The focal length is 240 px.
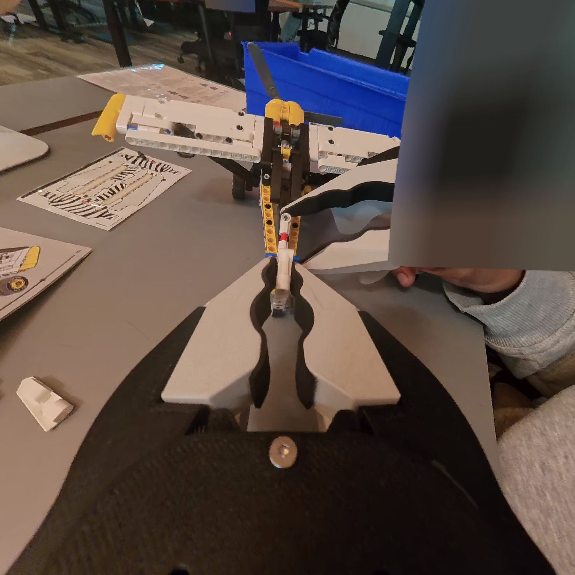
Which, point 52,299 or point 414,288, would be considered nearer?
point 52,299

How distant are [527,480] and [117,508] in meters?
0.232

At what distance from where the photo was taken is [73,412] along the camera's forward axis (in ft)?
0.467

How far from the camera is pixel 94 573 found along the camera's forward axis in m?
0.036

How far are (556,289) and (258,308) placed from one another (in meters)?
0.251

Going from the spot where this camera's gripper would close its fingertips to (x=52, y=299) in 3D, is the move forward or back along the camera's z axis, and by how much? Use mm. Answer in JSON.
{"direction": "forward", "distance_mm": 30}

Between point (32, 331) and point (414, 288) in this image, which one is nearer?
point (32, 331)

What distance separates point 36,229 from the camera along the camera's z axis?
221mm

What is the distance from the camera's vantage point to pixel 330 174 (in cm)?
22.1

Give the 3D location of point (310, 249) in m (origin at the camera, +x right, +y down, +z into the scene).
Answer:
(0.025, -0.041, 0.263)

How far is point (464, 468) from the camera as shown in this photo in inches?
2.02

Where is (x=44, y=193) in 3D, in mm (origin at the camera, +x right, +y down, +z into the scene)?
(-253, -97, 251)

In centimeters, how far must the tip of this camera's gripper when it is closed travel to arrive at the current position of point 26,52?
419.4

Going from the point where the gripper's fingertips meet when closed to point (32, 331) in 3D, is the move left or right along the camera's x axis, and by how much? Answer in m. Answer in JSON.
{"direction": "left", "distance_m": 0.175}

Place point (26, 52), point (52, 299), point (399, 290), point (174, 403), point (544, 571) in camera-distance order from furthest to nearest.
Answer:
point (26, 52) > point (399, 290) > point (52, 299) > point (174, 403) > point (544, 571)

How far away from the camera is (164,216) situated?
25.9 centimetres

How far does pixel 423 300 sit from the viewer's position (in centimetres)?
24.4

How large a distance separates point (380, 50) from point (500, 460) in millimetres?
1733

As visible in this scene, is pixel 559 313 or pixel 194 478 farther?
pixel 559 313

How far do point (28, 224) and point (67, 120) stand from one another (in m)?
0.239

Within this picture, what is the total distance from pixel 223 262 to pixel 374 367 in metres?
0.189

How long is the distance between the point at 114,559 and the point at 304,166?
21.9cm

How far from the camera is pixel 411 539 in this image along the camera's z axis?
0.130ft

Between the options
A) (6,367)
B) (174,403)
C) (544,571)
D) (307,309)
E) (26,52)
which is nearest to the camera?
(544,571)

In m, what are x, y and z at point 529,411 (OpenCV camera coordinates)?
(0.212, 0.109, 0.211)

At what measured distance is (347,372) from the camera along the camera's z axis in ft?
0.234

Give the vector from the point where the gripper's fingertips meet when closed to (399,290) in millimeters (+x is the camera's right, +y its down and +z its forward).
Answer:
(115, 18, 94)
